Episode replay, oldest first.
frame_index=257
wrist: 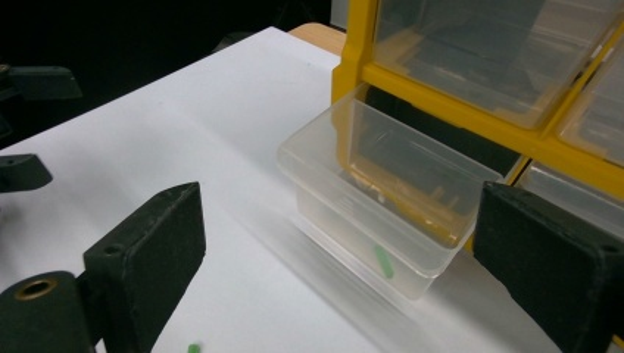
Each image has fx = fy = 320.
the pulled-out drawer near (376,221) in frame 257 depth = 0.164 metres
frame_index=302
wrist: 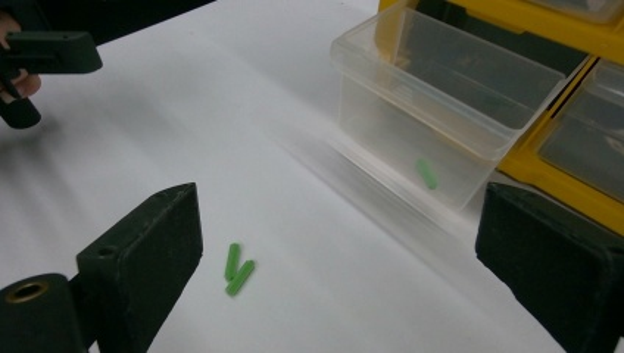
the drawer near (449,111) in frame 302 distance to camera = 0.158 metres
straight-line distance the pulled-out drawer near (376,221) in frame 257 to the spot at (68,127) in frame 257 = 0.394 metres
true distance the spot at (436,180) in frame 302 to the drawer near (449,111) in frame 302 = 0.065 metres
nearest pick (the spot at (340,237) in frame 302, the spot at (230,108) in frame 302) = the spot at (340,237) in frame 302
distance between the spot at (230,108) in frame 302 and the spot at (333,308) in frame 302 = 0.210 metres
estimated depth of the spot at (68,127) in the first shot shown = 0.376 metres
